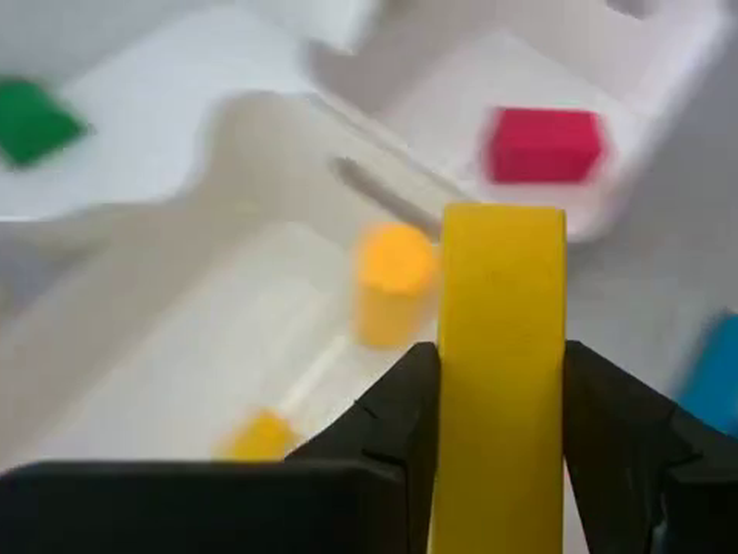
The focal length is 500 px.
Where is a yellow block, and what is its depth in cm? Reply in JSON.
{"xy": [501, 313], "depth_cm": 9.6}
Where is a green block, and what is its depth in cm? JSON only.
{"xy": [20, 120], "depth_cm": 23.3}
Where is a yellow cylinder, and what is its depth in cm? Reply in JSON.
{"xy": [395, 251], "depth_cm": 18.4}
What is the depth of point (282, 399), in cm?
21.5
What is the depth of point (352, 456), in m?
0.061
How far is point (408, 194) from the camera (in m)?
0.191
